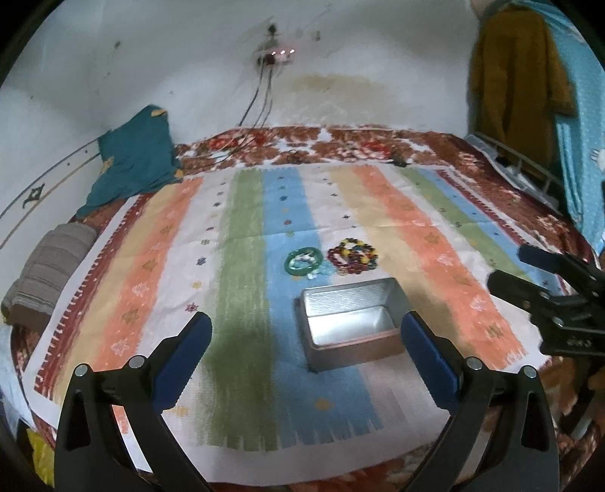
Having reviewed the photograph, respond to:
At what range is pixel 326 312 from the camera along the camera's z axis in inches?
13.59

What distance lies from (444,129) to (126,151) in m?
1.662

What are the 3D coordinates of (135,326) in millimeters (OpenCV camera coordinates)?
(-292, 131, 301)

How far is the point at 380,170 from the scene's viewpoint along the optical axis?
0.798m

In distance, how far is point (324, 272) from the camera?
16.49 inches

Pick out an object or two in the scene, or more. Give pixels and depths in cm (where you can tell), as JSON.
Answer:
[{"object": "bed", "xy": [113, 333]}, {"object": "striped cloth", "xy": [242, 265], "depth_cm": 42.7}, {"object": "pillow", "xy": [49, 265]}]

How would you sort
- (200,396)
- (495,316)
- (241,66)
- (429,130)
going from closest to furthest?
(200,396), (495,316), (241,66), (429,130)

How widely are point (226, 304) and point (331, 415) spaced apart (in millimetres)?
233

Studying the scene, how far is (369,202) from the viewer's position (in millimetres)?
614

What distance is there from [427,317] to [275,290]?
0.260m

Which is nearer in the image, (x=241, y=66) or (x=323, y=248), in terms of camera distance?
(x=323, y=248)

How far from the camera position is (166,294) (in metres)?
0.362

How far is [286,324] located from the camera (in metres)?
0.333

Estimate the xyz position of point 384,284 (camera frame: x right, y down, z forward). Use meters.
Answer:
(0.114, 0.051, 0.327)

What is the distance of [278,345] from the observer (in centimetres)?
30.4

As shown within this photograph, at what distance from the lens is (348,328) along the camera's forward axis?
32.6 cm

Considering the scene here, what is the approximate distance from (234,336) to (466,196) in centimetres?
86.4
